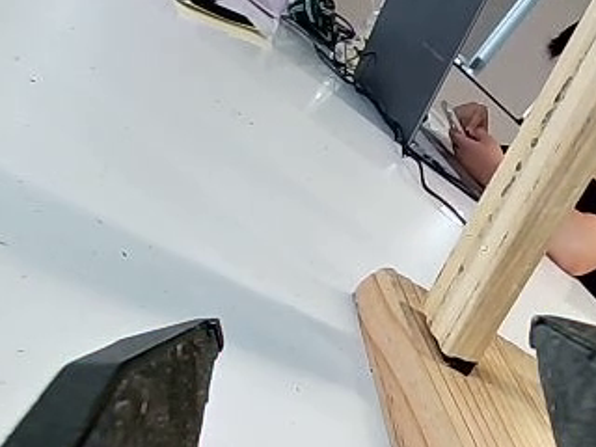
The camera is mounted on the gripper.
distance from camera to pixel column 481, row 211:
9.2 in
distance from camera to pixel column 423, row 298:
10.5 in
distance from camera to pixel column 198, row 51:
18.9 in
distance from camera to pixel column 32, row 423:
2.5 in
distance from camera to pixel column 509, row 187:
8.7 in
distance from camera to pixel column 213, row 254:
8.7 in
